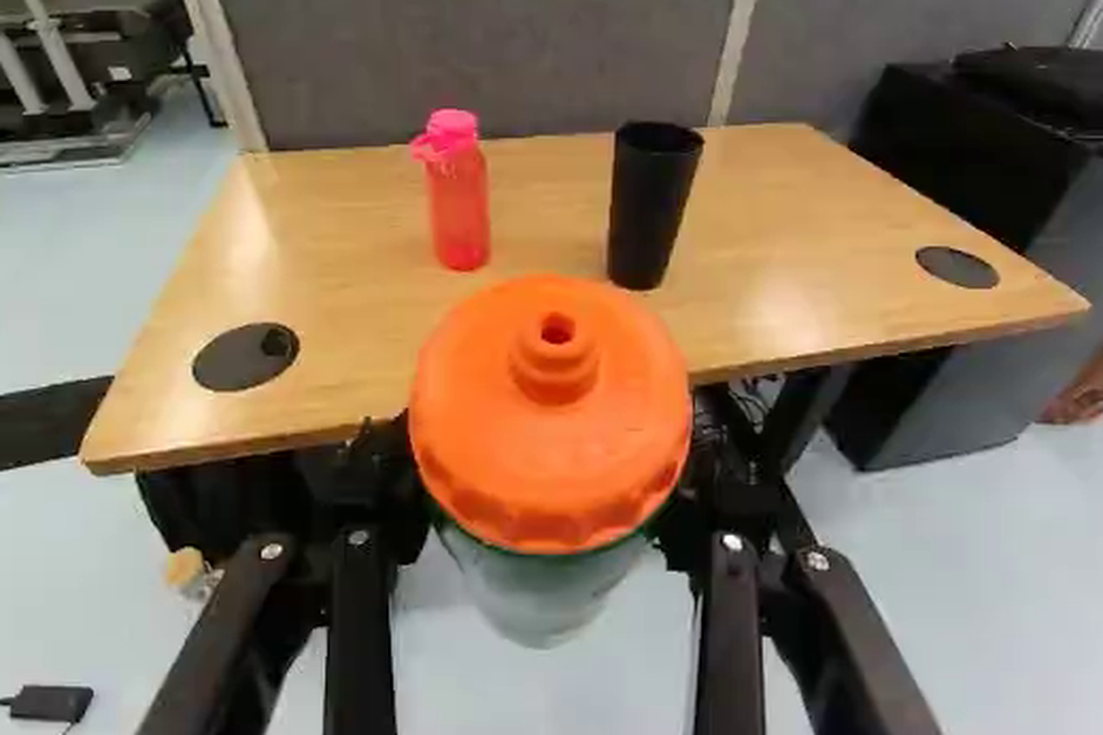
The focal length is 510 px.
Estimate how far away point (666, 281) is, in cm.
60.6
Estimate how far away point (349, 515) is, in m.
0.121
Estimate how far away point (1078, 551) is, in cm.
103.1
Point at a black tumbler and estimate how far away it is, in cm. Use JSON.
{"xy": [655, 207], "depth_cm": 51.2}
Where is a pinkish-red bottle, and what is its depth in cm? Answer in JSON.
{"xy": [460, 207], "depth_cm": 55.9}
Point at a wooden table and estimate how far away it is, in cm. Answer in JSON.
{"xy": [336, 302], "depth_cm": 55.5}
